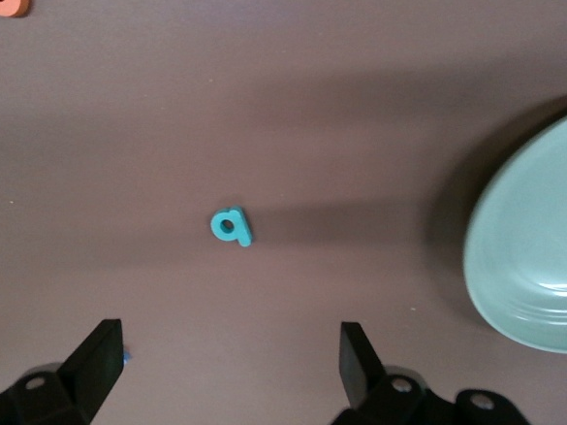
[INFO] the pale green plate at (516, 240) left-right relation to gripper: right
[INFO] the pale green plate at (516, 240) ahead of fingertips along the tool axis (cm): 10.1
